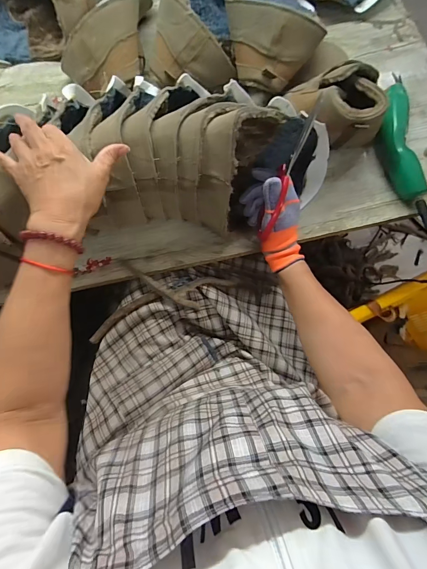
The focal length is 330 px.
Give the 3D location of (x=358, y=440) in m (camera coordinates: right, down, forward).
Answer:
(0.117, 0.127, 0.276)

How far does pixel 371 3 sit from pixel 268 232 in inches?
22.08

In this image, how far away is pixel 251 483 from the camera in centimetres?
20.6

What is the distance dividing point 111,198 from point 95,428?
31.4 cm

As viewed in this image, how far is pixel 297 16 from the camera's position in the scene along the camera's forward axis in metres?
0.506

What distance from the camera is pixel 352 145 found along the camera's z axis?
0.568m

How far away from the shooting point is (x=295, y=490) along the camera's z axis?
0.203 meters

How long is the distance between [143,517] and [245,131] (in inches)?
16.58

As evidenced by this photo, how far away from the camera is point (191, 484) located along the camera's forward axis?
220mm

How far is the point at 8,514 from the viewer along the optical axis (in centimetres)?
21.2

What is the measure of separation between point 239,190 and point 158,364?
305mm

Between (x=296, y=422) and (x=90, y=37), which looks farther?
(x=90, y=37)

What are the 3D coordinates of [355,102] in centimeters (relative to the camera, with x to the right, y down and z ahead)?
(21.3, -27.6, 50.3)

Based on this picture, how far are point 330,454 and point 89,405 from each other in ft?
1.153

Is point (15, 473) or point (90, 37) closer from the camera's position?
point (15, 473)

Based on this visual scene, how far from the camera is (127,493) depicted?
0.781 ft

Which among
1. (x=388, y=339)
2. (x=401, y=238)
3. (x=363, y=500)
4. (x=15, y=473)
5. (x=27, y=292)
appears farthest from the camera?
(x=401, y=238)

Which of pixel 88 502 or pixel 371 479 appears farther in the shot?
pixel 88 502

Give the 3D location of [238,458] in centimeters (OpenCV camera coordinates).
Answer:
(1.6, 12.2, 23.2)

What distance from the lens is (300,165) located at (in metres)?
0.525

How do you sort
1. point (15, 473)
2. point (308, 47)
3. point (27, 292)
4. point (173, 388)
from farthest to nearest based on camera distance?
1. point (308, 47)
2. point (173, 388)
3. point (27, 292)
4. point (15, 473)

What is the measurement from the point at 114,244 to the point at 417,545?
1.596 feet

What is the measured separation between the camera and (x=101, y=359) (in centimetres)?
48.7
